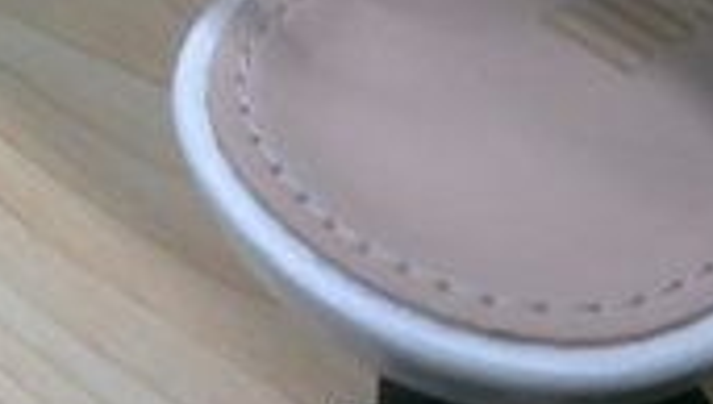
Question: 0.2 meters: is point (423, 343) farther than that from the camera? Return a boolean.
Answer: false

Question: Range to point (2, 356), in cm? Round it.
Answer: 16 centimeters

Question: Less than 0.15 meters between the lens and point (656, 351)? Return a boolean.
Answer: true

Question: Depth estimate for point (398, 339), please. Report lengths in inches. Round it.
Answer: 3 inches

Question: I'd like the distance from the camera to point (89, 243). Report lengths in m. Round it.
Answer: 0.17 meters

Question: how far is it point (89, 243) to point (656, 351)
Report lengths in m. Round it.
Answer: 0.12 meters

